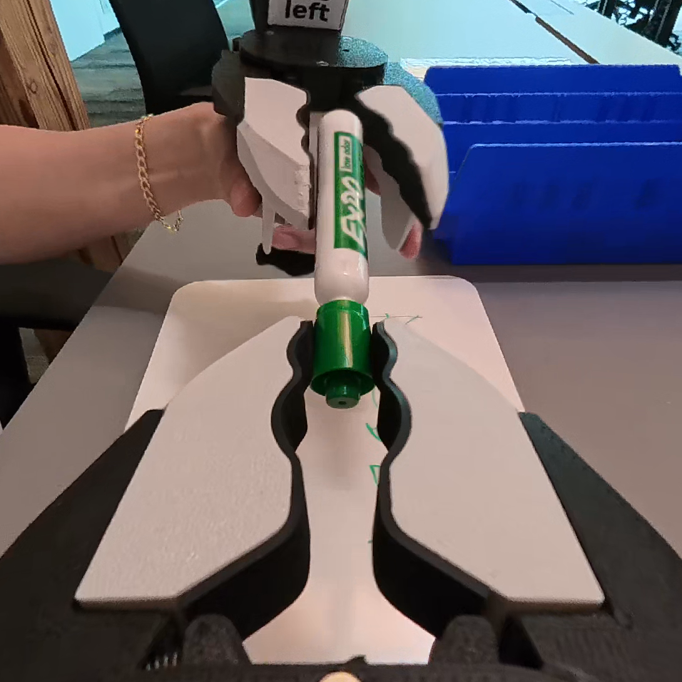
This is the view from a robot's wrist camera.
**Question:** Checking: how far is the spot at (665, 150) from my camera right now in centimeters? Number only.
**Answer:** 34.1

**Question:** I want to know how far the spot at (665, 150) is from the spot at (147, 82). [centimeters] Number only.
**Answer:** 124.2

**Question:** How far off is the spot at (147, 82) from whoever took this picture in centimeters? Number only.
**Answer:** 124.6

